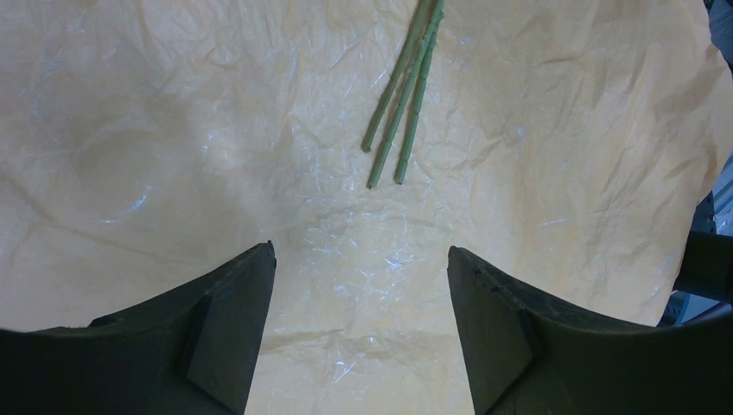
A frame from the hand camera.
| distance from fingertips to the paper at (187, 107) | 4.4 in |
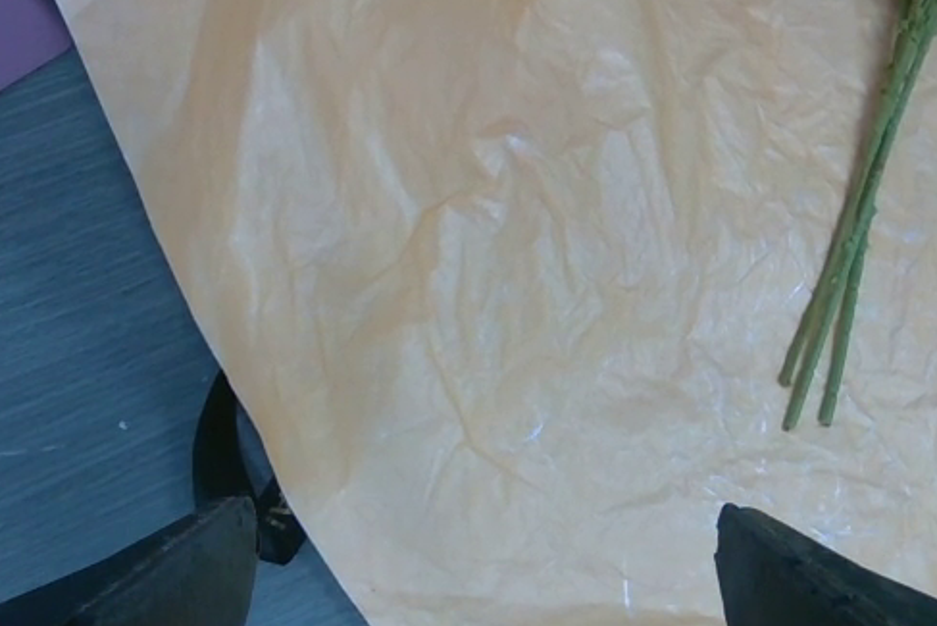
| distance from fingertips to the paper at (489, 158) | 8.4 in |
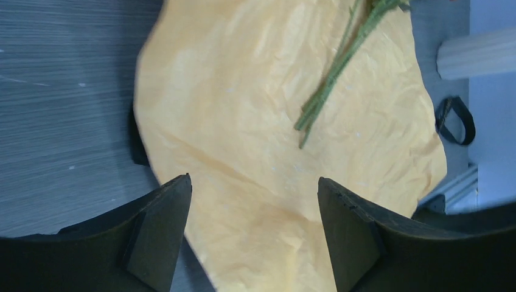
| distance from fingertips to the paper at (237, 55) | 5.8 in |
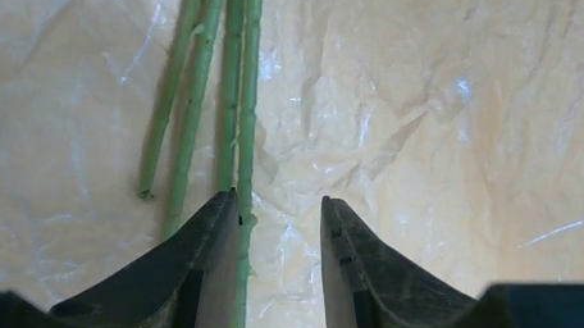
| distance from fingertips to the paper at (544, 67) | 5.2 in |
